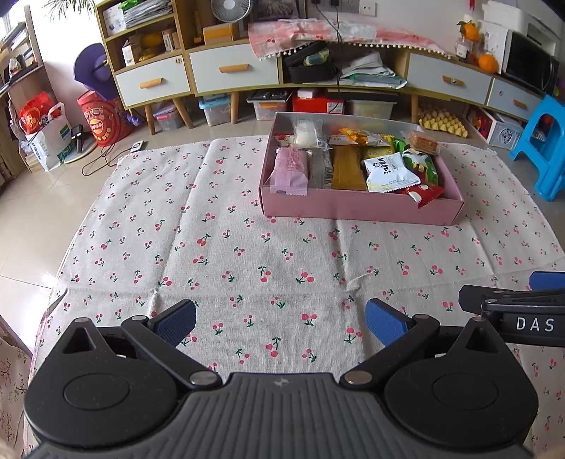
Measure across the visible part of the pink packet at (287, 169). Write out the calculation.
Physical span ≈ 3.7 cm
Edge pixels: (273, 169), (307, 171)
Span in pixels = √((307 - 273)² + (171 - 169)²) = 34 px
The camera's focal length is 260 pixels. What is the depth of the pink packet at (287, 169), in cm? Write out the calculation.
Distance = focal length · physical span / span in pixels = 260 · 3.7 / 34 = 28.3 cm
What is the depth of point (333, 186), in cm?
30.3
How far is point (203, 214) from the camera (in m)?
0.326
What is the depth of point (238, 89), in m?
0.985
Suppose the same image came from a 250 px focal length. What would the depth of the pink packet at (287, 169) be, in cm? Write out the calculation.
Distance = focal length · physical span / span in pixels = 250 · 3.7 / 34 = 27.2 cm
